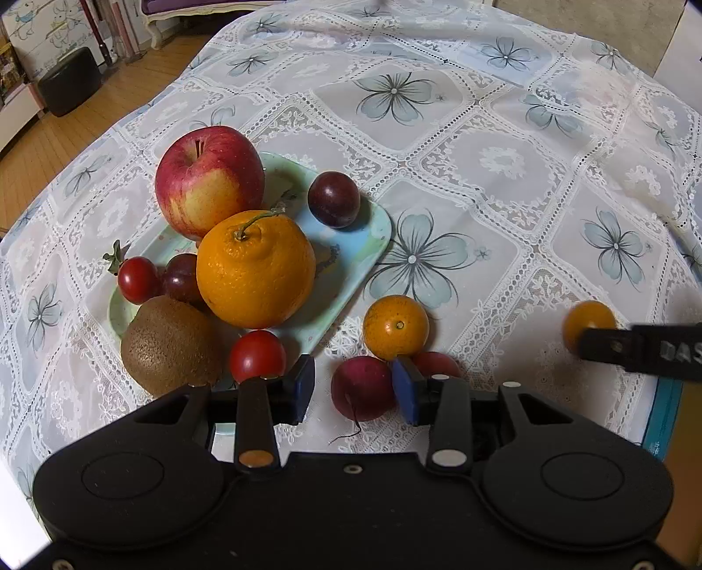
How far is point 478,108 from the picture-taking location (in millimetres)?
283

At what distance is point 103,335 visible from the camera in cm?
18.6

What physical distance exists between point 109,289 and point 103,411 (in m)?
0.09

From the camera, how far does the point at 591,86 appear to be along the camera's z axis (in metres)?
0.28

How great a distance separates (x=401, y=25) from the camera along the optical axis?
363 millimetres

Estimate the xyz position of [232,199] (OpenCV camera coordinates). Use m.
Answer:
(-0.071, -0.050, 0.176)

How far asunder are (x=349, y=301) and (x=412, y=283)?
4.2 cm

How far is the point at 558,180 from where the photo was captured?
0.24m

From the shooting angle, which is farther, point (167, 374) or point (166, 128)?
point (166, 128)

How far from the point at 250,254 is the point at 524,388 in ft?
0.42

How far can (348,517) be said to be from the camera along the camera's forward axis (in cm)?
4.6

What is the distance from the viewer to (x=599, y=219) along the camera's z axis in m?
0.22

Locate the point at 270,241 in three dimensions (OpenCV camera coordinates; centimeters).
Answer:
(-4.1, -2.2, 15.4)

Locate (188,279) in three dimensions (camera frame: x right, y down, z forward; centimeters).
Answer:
(-10.1, -0.4, 18.0)

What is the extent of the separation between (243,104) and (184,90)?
163 mm

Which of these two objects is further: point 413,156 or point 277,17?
point 277,17

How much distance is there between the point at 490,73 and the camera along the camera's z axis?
1.132ft

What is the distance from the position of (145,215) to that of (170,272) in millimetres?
101

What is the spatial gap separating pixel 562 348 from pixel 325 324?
15.4 centimetres

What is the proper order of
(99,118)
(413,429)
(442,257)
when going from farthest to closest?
(99,118), (442,257), (413,429)

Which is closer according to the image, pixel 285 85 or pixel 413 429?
pixel 413 429

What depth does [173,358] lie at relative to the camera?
149 millimetres

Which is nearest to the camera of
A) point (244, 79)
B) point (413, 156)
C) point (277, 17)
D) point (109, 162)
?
point (413, 156)
